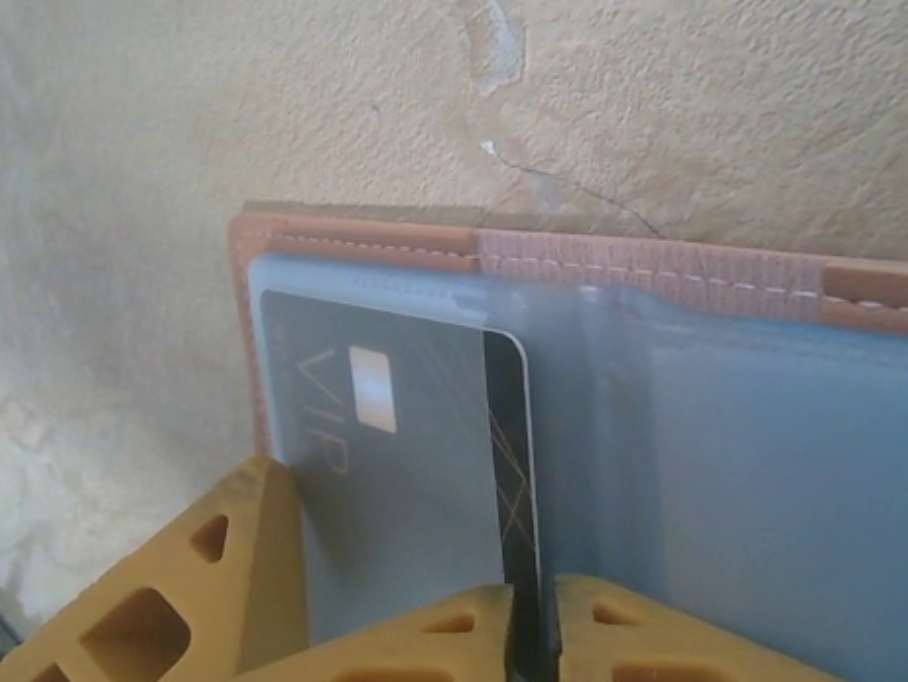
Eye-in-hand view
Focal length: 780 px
If one arm comes in from the left edge of the photo and another from the right, which arm is nearer to the card holder at pixel <731, 280>, right or left?
=> right
If you covered the left half of this photo with your hand, would most of the card holder at pixel <731, 280> still be visible?
=> yes
